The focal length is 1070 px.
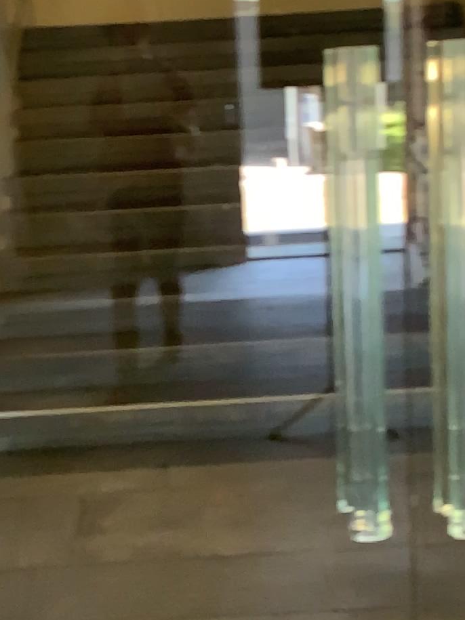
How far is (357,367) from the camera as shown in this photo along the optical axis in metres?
2.53

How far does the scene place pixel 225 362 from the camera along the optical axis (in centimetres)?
467

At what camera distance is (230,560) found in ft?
11.0

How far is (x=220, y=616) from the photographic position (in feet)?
9.79

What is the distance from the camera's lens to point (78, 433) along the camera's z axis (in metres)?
4.31

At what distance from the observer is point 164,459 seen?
4230 mm
